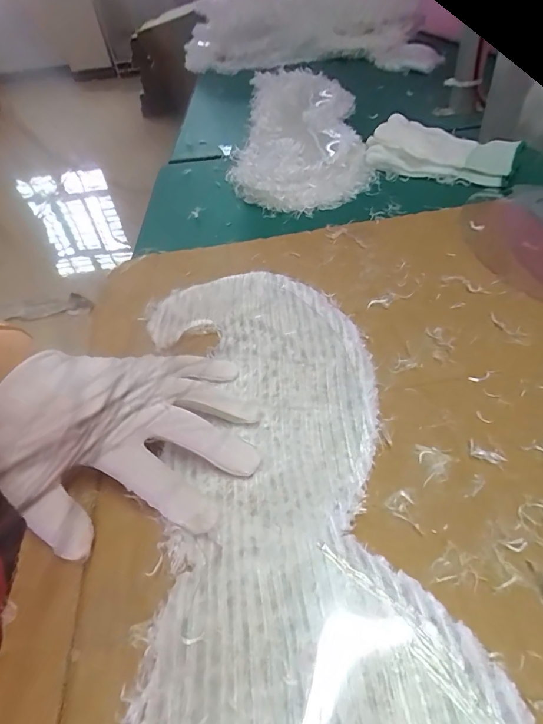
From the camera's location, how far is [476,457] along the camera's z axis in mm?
228

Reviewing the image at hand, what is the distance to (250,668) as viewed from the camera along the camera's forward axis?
171 millimetres

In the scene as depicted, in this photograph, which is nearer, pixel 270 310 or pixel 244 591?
pixel 244 591

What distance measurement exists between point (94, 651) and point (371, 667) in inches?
4.77

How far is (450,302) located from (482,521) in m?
0.167

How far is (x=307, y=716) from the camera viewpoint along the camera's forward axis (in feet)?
0.524

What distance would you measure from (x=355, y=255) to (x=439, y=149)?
209mm

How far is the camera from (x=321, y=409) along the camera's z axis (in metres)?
0.260

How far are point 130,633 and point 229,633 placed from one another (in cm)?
4.6

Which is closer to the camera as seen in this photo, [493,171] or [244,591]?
[244,591]

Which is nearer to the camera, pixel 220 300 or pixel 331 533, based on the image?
pixel 331 533

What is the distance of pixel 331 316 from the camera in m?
0.306

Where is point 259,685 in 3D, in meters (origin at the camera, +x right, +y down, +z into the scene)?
(-0.005, 0.132, 0.167)

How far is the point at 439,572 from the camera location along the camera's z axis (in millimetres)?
192

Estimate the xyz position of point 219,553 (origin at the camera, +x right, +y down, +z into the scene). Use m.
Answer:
(-0.026, 0.096, 0.205)

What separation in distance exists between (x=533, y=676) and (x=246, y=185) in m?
0.458

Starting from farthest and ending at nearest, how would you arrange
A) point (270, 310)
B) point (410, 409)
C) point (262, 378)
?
point (270, 310), point (262, 378), point (410, 409)

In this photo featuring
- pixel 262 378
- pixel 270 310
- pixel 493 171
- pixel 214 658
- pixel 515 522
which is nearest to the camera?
pixel 214 658

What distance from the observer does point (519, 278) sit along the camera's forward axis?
324mm

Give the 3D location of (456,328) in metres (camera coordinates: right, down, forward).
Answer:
(0.133, -0.024, 0.295)

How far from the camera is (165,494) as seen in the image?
0.715ft

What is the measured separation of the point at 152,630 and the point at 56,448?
0.366 ft

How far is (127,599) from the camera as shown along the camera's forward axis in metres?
0.194
